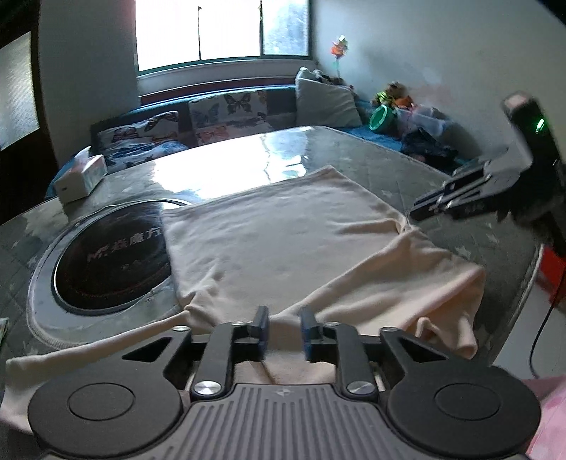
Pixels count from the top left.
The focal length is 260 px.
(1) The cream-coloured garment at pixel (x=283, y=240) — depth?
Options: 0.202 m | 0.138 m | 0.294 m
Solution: 0.294 m
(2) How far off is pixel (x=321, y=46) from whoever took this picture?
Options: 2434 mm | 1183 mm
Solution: 2434 mm
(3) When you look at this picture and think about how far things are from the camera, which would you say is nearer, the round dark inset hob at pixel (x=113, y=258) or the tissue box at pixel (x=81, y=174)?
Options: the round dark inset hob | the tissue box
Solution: the round dark inset hob
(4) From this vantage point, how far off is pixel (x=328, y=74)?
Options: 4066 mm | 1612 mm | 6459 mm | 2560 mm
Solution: 2560 mm
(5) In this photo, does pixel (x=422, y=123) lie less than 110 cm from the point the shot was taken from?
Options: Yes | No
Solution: No
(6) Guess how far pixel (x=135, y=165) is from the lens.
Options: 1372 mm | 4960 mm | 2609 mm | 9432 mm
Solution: 1372 mm
